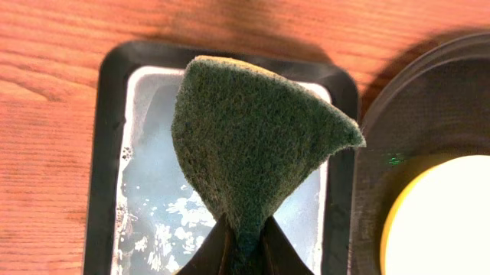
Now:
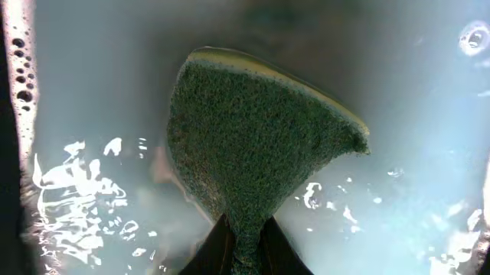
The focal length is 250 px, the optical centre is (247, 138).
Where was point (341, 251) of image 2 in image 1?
hidden
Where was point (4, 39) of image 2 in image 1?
[119, 125]
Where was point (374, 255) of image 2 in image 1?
[283, 221]
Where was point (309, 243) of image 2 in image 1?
hidden
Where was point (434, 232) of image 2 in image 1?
[307, 205]
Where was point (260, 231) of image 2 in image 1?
on the gripper
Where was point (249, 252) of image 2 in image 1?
moved
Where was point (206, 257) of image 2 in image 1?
on the gripper
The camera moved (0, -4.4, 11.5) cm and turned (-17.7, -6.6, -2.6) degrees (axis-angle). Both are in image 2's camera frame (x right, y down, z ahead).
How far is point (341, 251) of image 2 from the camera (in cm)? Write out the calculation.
Same point in image 1: hidden, so can't triangulate
Depth by eye: about 10.4 cm
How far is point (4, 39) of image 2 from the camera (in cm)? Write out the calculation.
Same point in image 1: (119, 125)
Lens distortion: small
Corrected for the turn = (119, 125) rotated by (17.7, 6.6, 2.6) degrees = (149, 41)
Shift in x = 149 - 4 = 145 px
Pixels from centre = 149 - 247 = -98 px
Depth = (focal length * move right - pixels from centre * move ahead) / shift = (250 * 0 - (-98) * 11.5) / 145 = (0 - (-1127)) / 145 = 1127 / 145 = 7.8 cm
